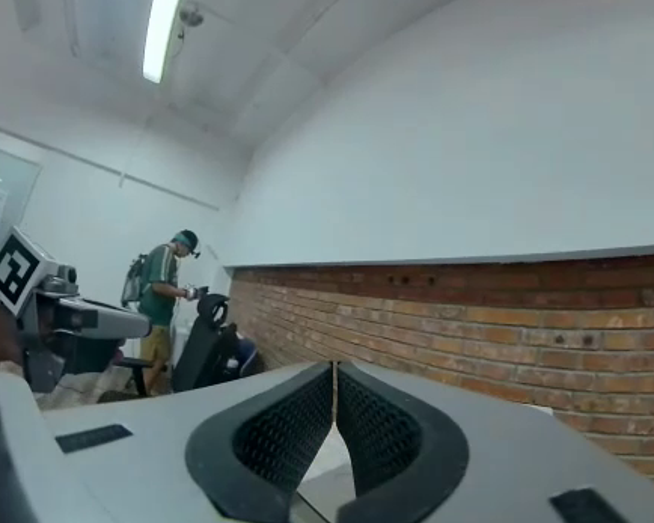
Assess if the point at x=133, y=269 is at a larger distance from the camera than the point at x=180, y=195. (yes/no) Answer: No
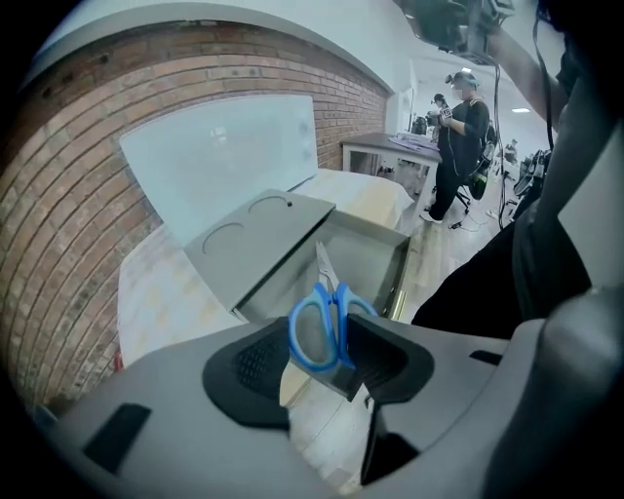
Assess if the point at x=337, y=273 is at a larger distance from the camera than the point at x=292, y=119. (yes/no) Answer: No
